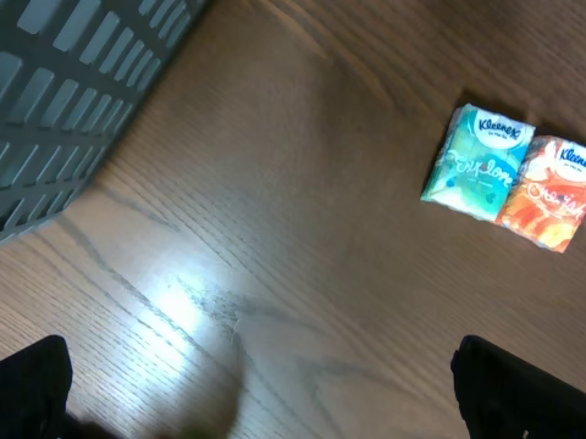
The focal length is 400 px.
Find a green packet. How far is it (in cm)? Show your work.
Location: (473, 178)
Opposite edges: (460, 211), (496, 113)
Size in pixels = sqrt((496 - 460)**2 + (211 - 113)**2) = 104 px
Physical size ~ 7.3 cm
Distance from the camera = focal length * physical size / size in pixels = 400 * 7.3 / 104 = 28.1 cm
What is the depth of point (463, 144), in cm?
28.5
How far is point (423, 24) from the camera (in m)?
0.304
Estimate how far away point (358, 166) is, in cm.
31.7
